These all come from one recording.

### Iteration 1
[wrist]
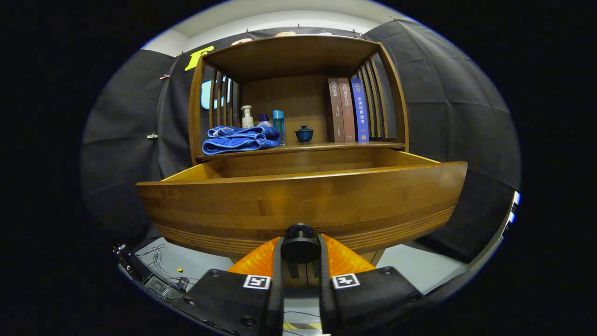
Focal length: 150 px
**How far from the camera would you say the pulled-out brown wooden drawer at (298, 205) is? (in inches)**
5.7 inches


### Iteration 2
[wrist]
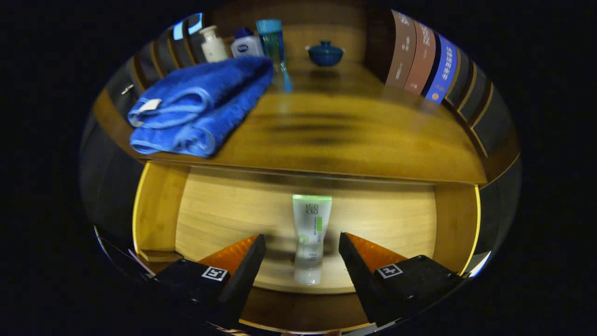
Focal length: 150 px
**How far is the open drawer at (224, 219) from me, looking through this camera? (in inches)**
8.5 inches

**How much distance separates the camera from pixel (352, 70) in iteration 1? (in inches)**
19.4 inches


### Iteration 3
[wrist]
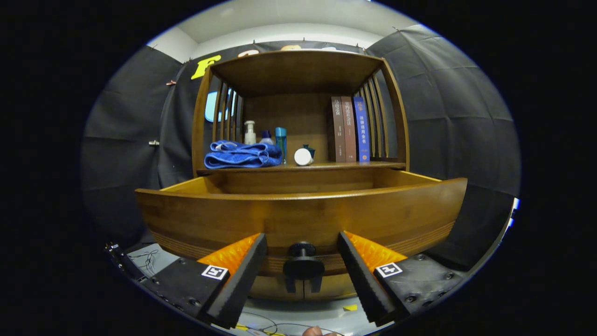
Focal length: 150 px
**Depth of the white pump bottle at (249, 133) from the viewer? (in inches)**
20.9 inches

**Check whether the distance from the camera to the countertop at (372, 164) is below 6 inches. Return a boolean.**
false

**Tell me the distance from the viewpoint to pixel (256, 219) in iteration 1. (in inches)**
5.8 inches

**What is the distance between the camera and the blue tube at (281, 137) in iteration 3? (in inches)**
20.6 inches


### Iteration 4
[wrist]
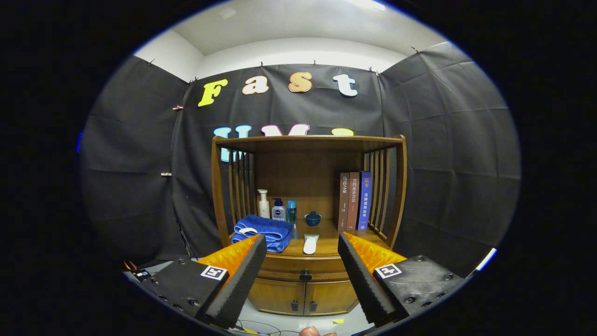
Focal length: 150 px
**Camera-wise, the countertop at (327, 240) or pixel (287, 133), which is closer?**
the countertop at (327, 240)

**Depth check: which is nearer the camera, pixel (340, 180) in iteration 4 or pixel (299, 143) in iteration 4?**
pixel (299, 143) in iteration 4

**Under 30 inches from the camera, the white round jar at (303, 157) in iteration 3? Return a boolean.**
true

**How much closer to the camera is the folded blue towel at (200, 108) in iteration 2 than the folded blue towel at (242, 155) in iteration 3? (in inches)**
9.3 inches

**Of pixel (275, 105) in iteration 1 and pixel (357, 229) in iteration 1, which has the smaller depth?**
pixel (357, 229) in iteration 1

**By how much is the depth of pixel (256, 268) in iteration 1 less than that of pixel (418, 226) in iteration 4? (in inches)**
24.9 inches

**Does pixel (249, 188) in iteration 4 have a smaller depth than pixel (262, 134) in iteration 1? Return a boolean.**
false

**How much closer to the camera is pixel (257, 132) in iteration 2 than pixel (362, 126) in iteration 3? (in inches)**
13.5 inches

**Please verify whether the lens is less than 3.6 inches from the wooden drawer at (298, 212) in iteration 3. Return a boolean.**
false

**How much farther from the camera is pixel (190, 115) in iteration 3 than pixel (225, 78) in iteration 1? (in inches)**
17.7 inches

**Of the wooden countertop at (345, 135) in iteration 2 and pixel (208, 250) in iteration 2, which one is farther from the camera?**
pixel (208, 250) in iteration 2

